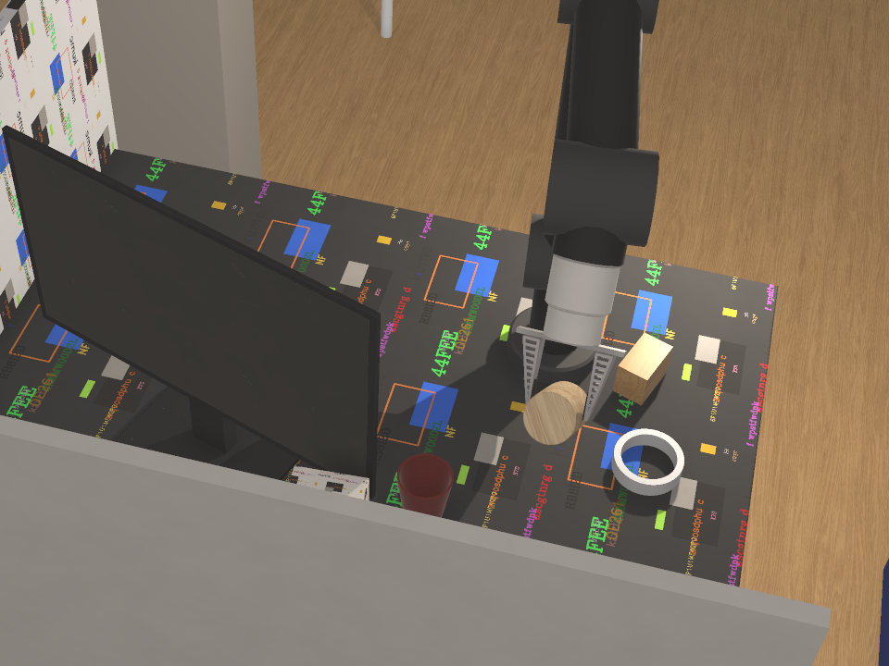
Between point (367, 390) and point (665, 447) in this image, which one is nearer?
point (367, 390)

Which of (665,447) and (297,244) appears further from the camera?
(297,244)

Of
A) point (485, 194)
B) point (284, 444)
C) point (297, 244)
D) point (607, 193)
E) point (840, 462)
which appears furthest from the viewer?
point (485, 194)

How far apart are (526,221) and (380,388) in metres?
1.280

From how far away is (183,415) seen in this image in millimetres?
2014

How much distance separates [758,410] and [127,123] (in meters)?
1.513

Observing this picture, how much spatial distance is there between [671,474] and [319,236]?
0.673 meters

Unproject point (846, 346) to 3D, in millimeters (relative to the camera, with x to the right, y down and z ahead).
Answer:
(838, 28, 3080)

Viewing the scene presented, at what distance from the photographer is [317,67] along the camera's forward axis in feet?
11.867

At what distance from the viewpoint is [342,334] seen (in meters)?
1.630

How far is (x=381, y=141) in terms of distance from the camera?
11.291 ft

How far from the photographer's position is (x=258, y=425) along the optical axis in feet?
6.094

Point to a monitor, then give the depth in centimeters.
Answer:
(201, 325), 178.1 centimeters

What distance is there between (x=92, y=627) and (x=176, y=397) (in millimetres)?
538

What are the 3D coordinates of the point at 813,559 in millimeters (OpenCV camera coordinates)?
(678, 416, 2717)

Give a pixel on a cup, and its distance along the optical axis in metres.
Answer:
(425, 484), 1.933 metres

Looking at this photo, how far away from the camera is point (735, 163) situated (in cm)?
345.5

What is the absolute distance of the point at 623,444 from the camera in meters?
2.002

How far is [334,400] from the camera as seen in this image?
1722 millimetres
